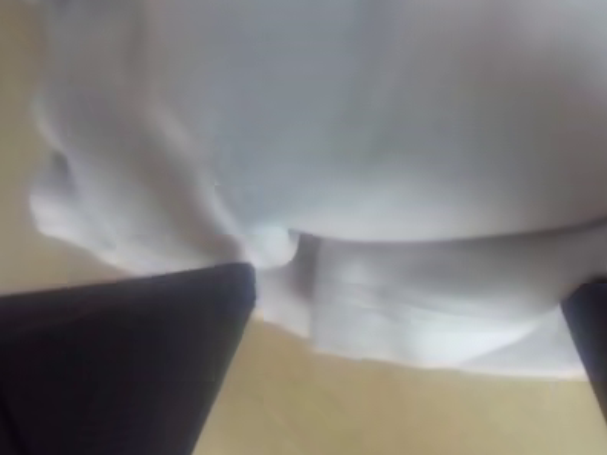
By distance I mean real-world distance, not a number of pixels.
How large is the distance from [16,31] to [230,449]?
0.855ft

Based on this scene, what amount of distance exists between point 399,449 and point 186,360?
0.11 metres

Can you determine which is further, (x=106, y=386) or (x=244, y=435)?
(x=244, y=435)

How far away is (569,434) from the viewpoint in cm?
13.4

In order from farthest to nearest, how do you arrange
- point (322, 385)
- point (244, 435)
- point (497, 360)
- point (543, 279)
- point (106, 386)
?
point (244, 435), point (322, 385), point (497, 360), point (543, 279), point (106, 386)

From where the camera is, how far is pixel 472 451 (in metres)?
0.15

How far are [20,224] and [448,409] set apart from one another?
0.28 metres

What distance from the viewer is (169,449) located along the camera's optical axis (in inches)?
3.42

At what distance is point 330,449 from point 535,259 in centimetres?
12.1

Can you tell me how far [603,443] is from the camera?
0.421 ft

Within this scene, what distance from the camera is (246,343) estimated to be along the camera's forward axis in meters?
0.20

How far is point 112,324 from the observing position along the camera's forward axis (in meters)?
0.07

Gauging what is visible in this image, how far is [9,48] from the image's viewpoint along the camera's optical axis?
28.1cm

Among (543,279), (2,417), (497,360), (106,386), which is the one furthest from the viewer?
(497,360)

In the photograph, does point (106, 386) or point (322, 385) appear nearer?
point (106, 386)

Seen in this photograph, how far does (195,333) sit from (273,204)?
44mm

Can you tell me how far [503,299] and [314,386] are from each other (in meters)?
0.09

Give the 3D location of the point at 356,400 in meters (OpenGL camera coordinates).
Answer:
(0.016, -0.060, -0.175)

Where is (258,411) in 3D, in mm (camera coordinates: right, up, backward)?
(-21, -75, -205)

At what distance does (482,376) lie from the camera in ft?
0.48

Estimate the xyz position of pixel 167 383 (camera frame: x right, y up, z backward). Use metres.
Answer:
(-0.024, -0.027, -0.087)

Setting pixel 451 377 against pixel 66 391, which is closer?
pixel 66 391

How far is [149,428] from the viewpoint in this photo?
8.1 cm
